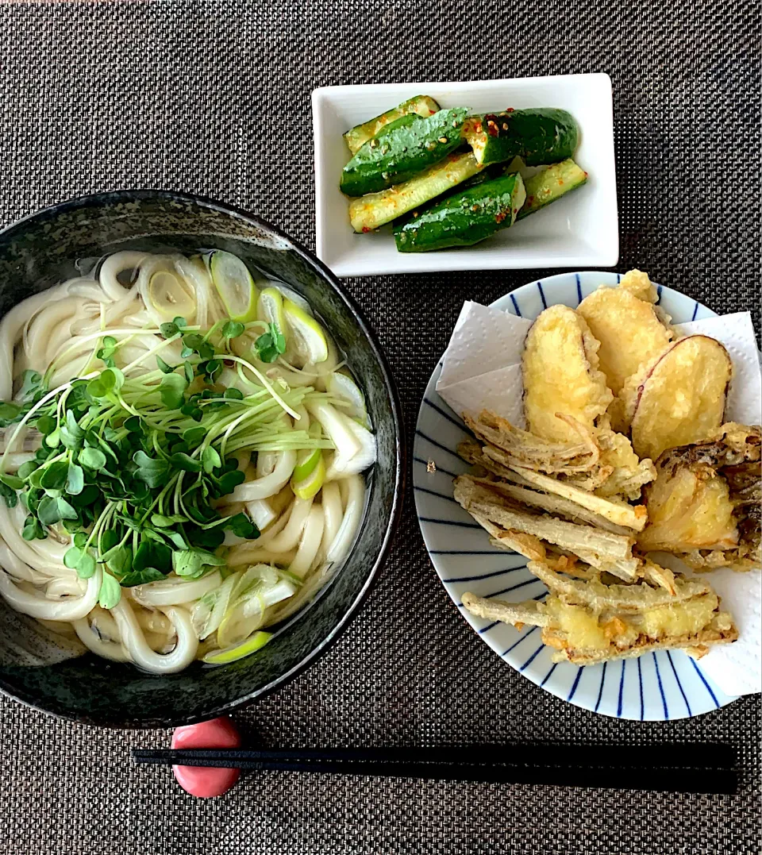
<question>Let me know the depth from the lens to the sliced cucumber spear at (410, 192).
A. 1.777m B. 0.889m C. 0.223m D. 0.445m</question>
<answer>D</answer>
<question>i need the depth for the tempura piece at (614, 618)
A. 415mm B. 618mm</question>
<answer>A</answer>
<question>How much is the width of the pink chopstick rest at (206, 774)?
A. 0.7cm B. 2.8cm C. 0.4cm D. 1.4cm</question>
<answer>B</answer>
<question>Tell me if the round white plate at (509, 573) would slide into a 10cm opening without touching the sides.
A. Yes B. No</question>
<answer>B</answer>
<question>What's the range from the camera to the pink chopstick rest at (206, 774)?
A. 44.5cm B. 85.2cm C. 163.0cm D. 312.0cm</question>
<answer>A</answer>
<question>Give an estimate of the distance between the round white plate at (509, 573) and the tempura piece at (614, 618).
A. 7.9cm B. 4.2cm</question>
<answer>B</answer>
